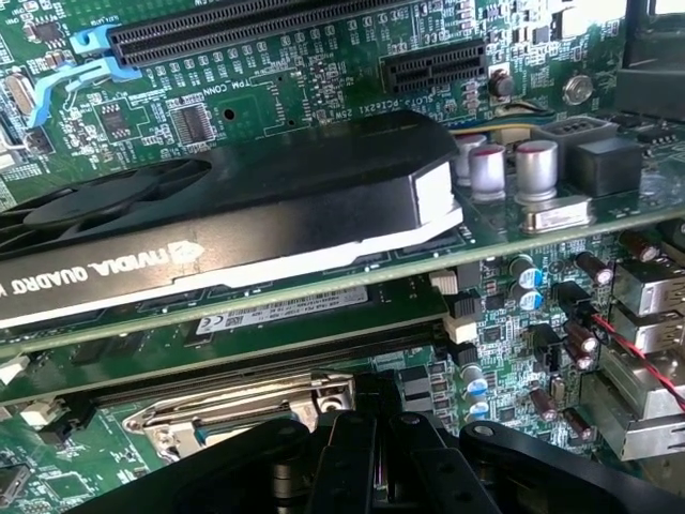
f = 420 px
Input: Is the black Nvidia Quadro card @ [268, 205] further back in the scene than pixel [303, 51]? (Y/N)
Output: N
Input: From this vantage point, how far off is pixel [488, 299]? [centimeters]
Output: Approximately 15.2 cm
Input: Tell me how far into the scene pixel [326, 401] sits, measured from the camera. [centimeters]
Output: Approximately 16.5 cm
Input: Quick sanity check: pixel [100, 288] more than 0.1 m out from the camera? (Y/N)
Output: N
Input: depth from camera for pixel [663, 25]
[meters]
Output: Approximately 0.105 m
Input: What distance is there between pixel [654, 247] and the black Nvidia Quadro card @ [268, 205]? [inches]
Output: Approximately 5.2 in
